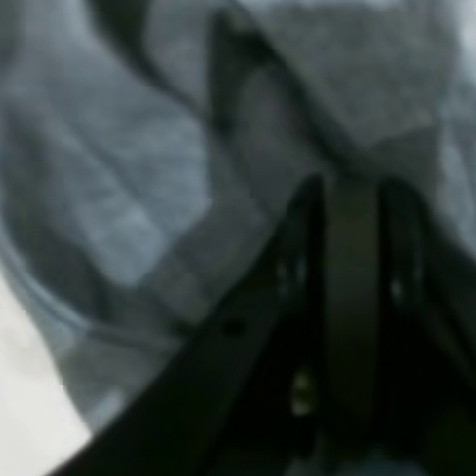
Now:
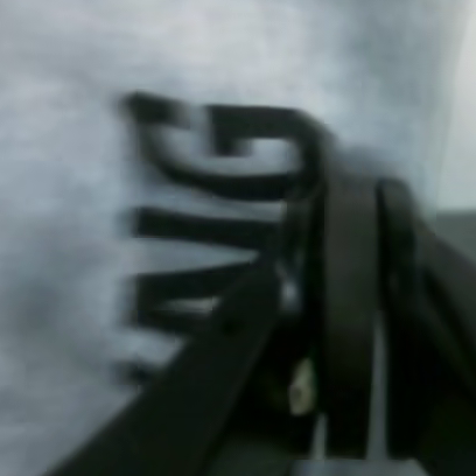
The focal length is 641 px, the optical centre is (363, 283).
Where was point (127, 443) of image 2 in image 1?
on the gripper
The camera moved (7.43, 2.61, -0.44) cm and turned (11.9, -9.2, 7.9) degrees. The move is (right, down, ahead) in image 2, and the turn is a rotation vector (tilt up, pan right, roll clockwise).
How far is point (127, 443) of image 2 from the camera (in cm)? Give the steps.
In image 1: it moves with the camera, so can't triangulate
Depth ≈ 6.6 cm
